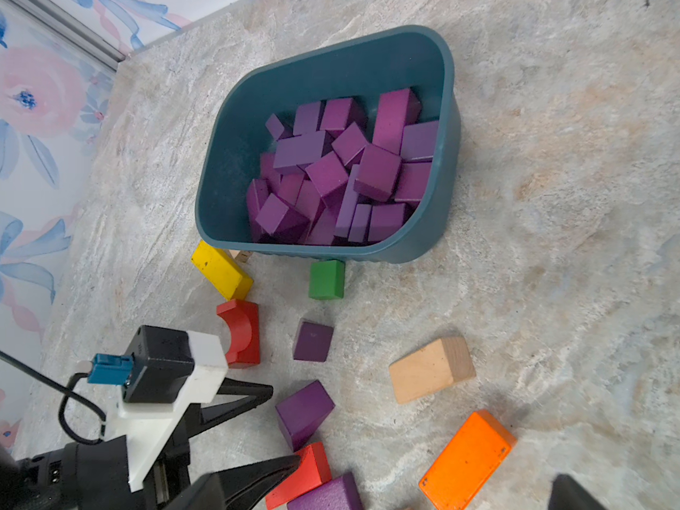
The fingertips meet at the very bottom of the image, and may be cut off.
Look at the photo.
[request] Would the gripper have to move left or right to meet the orange block seen at (468,465)?
[A] right [B] left
[reply] [A] right
[request] how do i move the hand so it points straight at the speckled purple brick, left/right and up/down
[A] 5.7 cm to the right, then 18.6 cm down [B] 5.7 cm to the right, then 18.6 cm up [C] 5.7 cm to the left, then 18.6 cm up [D] 5.7 cm to the left, then 18.6 cm down
[reply] [D] 5.7 cm to the left, then 18.6 cm down
[request] Need depth of the red wedge-shaped block seen at (301,476) from the camera.
[A] 45.5 cm [B] 30.2 cm
[reply] [B] 30.2 cm
[request] Tell me the distance from the viewpoint to the yellow bar.
[A] 39.5 cm [B] 23.6 cm
[reply] [A] 39.5 cm
[request] My fingers need to get to the dark teal plastic storage bin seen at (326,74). Left or right, up or down, forward or back, by how much each?
[A] 6.1 cm to the right, then 10.3 cm up, then 29.2 cm forward [B] 6.1 cm to the left, then 10.3 cm down, then 29.2 cm forward [C] 6.1 cm to the left, then 10.3 cm up, then 29.2 cm forward [D] 6.1 cm to the right, then 10.3 cm down, then 29.2 cm forward
[reply] [C] 6.1 cm to the left, then 10.3 cm up, then 29.2 cm forward
[request] Is the TCP nearer the red arch block seen at (240,331) or the green wooden cube seen at (328,280)?
[A] the green wooden cube [B] the red arch block
[reply] [A] the green wooden cube
